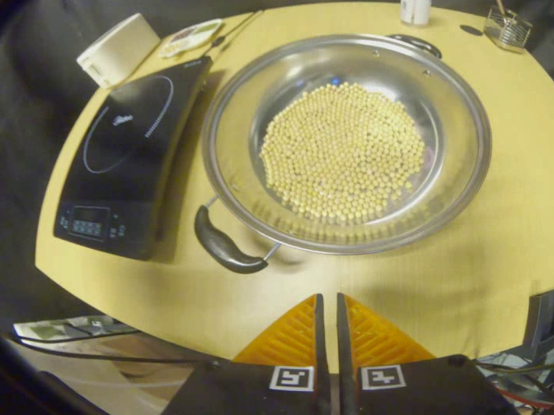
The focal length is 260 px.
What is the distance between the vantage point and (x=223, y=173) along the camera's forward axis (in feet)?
0.769

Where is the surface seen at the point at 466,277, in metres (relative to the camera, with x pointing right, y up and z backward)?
(0.184, -0.085, -0.187)

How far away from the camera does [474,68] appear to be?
0.251 metres

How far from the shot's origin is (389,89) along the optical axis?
10.52 inches

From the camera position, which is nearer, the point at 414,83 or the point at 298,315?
the point at 298,315

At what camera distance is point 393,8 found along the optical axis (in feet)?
1.160

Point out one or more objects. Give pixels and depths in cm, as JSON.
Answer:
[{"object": "pot", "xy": [347, 140], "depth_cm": 26.6}]

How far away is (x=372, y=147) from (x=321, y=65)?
15.7 centimetres

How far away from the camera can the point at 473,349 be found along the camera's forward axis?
0.515ft

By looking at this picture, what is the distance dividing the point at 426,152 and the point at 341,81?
16.4cm

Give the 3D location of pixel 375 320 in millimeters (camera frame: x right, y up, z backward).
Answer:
(44, -63, -102)

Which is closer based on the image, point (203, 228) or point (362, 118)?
point (203, 228)

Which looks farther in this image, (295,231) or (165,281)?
(165,281)

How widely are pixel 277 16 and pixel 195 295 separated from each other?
658 millimetres

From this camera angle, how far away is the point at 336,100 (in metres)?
0.289

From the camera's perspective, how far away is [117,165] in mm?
295

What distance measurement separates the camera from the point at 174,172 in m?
0.333

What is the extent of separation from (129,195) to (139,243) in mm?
70
